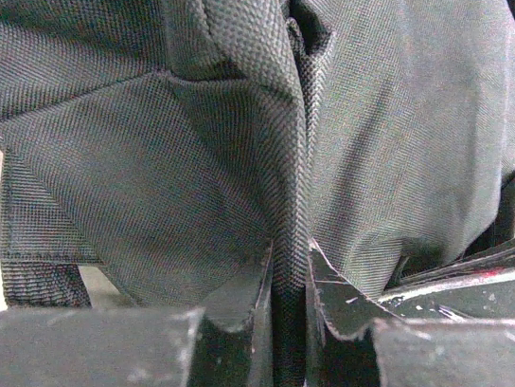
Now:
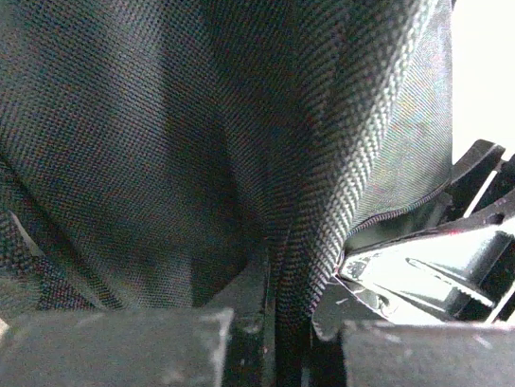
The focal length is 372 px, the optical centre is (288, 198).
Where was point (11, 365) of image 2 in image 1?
on the gripper
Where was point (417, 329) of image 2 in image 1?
on the gripper
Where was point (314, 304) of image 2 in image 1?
on the gripper
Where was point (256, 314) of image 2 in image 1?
on the gripper
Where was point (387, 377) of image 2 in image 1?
on the gripper
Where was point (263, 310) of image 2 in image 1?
on the gripper
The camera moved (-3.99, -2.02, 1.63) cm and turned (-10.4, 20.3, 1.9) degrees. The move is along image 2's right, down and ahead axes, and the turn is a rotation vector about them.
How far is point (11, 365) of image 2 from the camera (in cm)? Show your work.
Same point in image 1: it moves with the camera, so can't triangulate
Depth by eye ≈ 3.2 cm
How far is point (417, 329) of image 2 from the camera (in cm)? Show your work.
Same point in image 1: it moves with the camera, so can't triangulate
Depth by eye ≈ 3.3 cm
